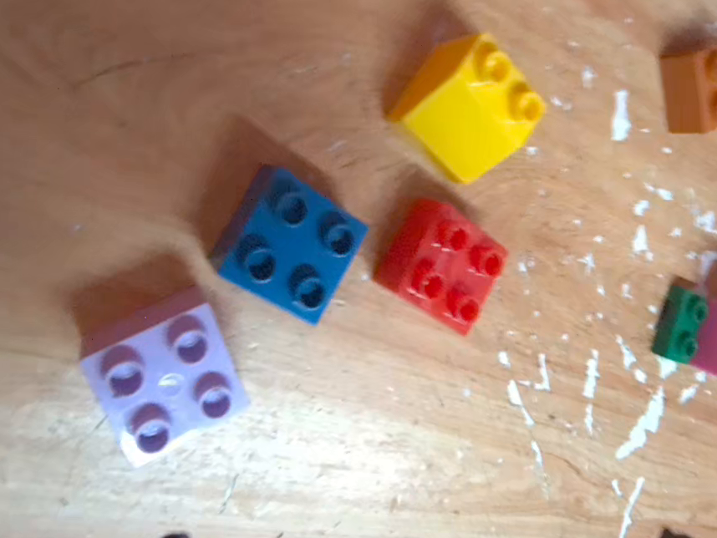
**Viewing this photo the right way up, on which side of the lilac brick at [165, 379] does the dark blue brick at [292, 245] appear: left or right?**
right

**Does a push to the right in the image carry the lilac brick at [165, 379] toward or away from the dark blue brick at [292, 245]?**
toward

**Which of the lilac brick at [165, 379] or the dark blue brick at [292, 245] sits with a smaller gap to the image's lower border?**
the lilac brick

